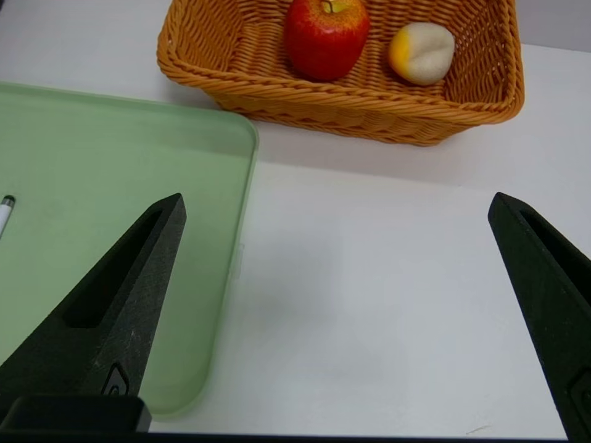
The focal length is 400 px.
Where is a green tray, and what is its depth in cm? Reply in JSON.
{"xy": [88, 153], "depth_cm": 37.3}
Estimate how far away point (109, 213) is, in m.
0.349
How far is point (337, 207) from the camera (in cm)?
36.4
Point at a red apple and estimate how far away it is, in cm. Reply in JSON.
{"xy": [326, 22], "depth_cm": 34.6}
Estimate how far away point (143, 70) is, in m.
0.421
